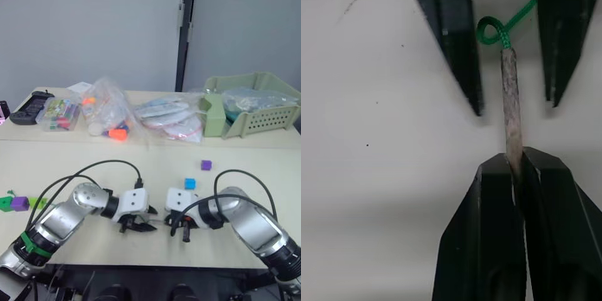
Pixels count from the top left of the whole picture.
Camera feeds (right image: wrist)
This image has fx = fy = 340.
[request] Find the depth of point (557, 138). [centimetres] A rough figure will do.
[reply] The camera is 11 centimetres from point (557, 138).
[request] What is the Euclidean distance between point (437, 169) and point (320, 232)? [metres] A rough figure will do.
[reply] Approximately 0.04 metres.
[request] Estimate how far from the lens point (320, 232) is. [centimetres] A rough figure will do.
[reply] The depth is 12 centimetres.
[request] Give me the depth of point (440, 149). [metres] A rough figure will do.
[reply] I'd say 0.11 metres.
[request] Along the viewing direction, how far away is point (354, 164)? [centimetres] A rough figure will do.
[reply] The depth is 12 centimetres.
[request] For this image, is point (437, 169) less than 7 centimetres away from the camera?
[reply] Nope.
